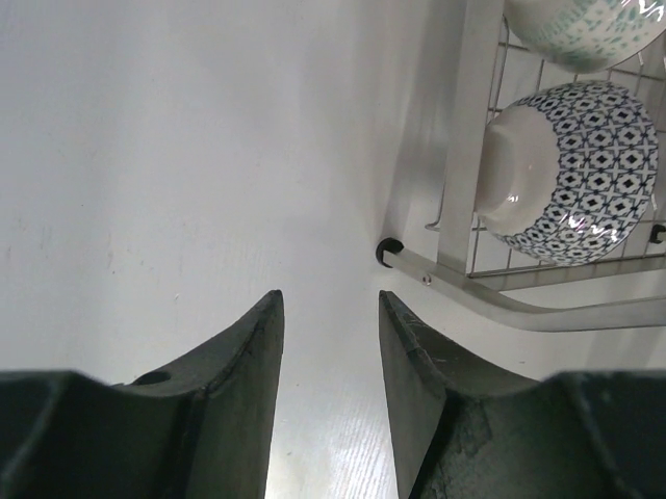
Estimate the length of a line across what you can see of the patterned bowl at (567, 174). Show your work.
Physical span ≈ 10.3 cm
Edges: (555, 263), (580, 82)
Span in the image = sqrt((580 - 555)^2 + (263 - 82)^2) = 183 px
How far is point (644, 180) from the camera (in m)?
0.203
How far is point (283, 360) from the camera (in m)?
0.312
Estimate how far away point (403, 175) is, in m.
0.314
